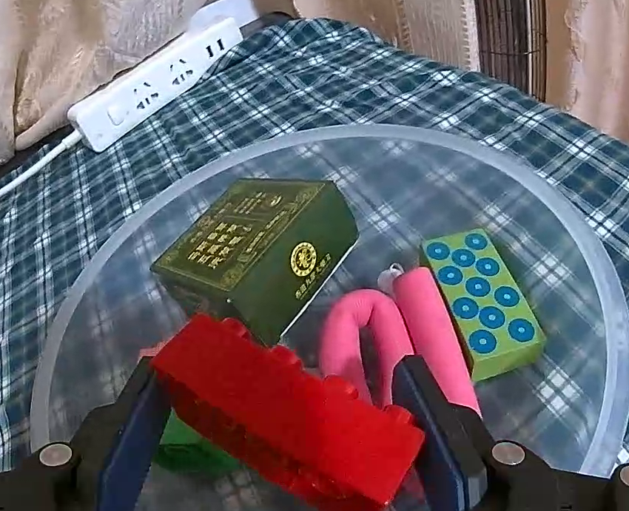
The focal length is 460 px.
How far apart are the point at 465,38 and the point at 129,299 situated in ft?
1.454

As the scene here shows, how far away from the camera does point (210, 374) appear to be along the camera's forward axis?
3.85 inches

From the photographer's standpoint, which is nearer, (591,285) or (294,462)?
(294,462)

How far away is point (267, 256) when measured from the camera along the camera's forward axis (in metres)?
0.163

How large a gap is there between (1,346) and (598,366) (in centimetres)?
30.3

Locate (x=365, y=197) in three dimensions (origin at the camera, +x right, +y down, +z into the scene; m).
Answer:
(0.026, -0.030, 0.235)

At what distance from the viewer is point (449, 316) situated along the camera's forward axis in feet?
0.519

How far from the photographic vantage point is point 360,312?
0.159m

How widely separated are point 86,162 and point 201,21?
182 mm

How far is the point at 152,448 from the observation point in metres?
0.091

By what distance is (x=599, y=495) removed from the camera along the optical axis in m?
0.065

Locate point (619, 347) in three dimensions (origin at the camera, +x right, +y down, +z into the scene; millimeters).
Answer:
(93, 28, 115)

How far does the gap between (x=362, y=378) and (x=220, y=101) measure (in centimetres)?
28.4

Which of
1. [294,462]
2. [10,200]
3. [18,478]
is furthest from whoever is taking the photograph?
[10,200]

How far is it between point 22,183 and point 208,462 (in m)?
0.369

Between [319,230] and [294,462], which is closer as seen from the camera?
[294,462]

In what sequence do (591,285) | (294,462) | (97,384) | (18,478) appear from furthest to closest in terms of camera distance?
(97,384)
(591,285)
(294,462)
(18,478)

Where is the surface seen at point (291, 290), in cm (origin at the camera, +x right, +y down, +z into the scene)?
(-0.9, 1.3, 17.0)

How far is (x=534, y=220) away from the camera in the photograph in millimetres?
177

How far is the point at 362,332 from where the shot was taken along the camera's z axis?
6.27 inches

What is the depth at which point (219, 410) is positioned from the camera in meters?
0.092

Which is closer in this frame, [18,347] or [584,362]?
[584,362]

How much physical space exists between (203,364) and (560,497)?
8.0cm
